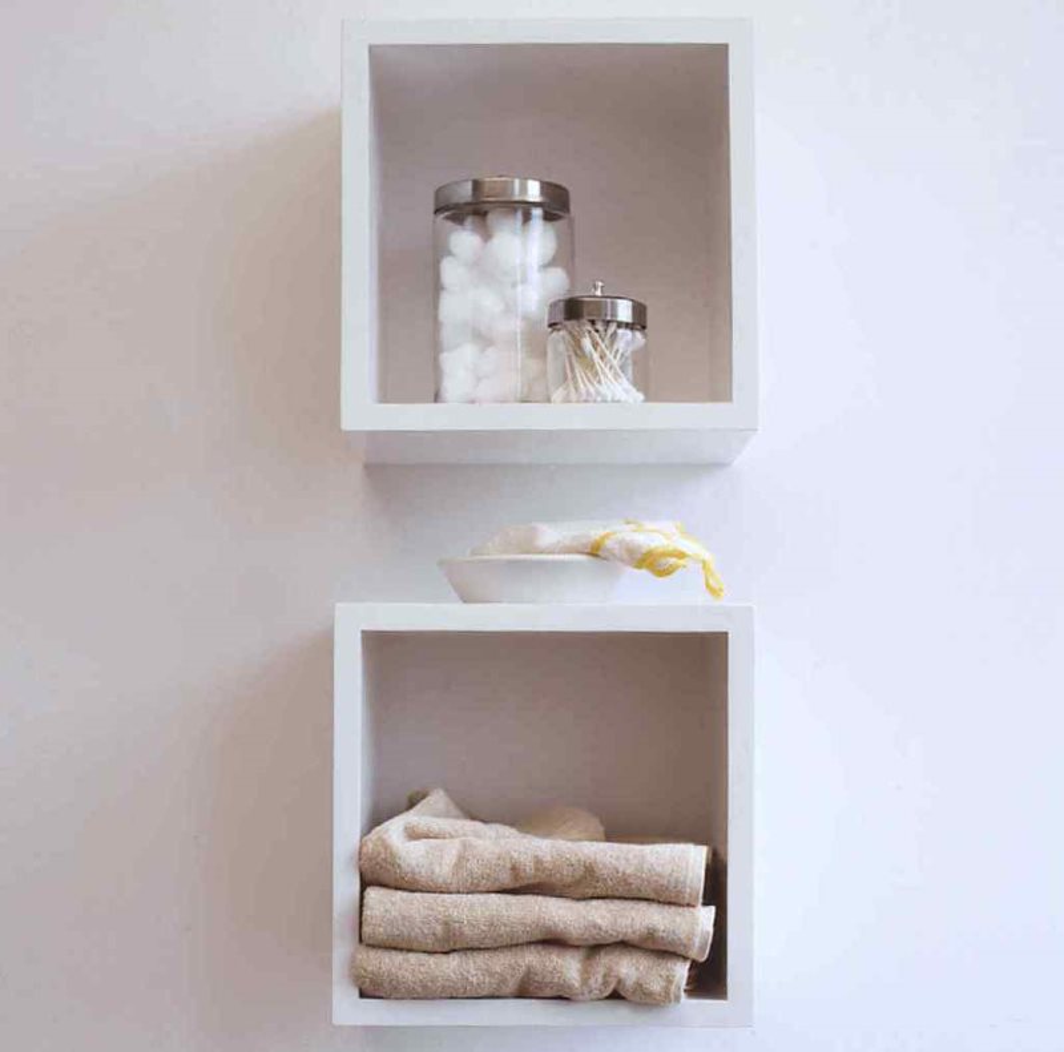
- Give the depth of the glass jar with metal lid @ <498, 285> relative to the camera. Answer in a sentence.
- The image puts the glass jar with metal lid @ <498, 285> at a depth of 1.84 m.
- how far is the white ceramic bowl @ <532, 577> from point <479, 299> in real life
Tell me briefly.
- Straight-line distance, point <479, 299> to the white ceramic bowl @ <532, 577>: 0.22 m.
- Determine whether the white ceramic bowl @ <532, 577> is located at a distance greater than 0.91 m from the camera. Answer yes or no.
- Yes
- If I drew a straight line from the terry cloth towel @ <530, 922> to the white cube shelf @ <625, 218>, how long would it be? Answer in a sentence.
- The real-world distance between the terry cloth towel @ <530, 922> and the white cube shelf @ <625, 218> is approximately 0.60 m.
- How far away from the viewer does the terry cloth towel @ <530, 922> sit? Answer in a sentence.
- Along the camera's viewing axis, the terry cloth towel @ <530, 922> is 1.79 m out.
